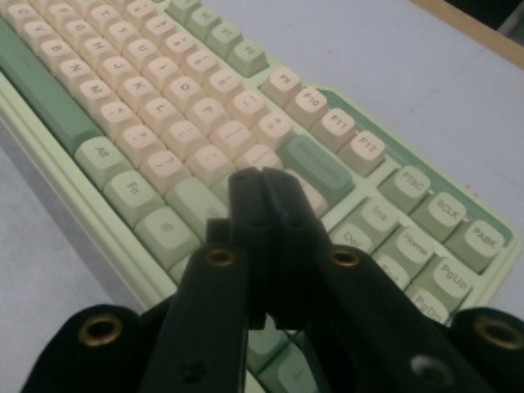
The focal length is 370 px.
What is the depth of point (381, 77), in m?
0.286
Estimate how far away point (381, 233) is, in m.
0.159
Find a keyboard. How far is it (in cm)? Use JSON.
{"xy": [145, 101], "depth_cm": 18.6}
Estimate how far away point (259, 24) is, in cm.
29.8
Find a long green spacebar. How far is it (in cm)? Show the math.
Pixel: (55, 108)
Endpoints: (15, 85), (41, 63)
Size in the image = √((41 − 15)² + (85 − 63)²) = 34 px
Actual size ≈ 1.7 cm
Distance = focal length × actual size ÷ size in the image = 370 × 1.7 ÷ 34 = 18.5 cm
